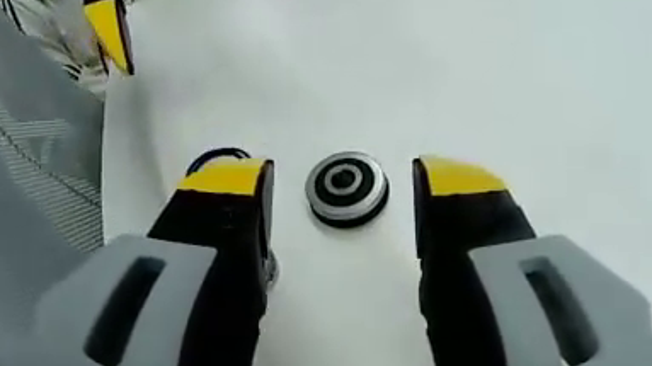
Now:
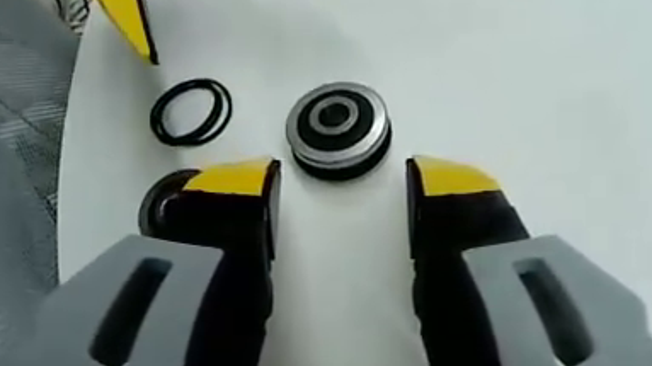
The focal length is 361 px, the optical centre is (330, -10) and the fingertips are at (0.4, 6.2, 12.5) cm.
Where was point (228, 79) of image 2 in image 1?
[245, 143]
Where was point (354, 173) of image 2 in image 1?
[360, 221]
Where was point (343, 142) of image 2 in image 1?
[350, 199]
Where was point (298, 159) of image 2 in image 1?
[314, 211]
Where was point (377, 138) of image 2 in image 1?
[377, 194]
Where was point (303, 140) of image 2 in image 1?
[319, 197]
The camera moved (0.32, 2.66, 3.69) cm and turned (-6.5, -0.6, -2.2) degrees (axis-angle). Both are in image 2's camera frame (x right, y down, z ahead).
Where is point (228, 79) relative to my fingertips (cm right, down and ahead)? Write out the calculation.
Match in image 1: (245, 143)
Lens distortion: too large to triangulate
Depth ≈ 20.1 cm
Right of the camera ≈ -5.9 cm
Down from the camera ≈ 5.2 cm
From the fingertips = (right, down, depth) - fingertips = (-5.9, 5.2, 20.1) - (0.4, 6.2, 12.5) = (-6.3, -1.0, 7.6) cm
Between the fingers? no
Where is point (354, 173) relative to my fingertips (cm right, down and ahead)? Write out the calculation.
Match in image 1: (360, 221)
Lens distortion: too large to triangulate
Depth ≈ 13.1 cm
Right of the camera ≈ 1.0 cm
Down from the camera ≈ 7.3 cm
From the fingertips = (right, down, depth) - fingertips = (1.0, 7.3, 13.1) - (0.4, 6.2, 12.5) = (0.6, 1.1, 0.6) cm
Between the fingers? maybe
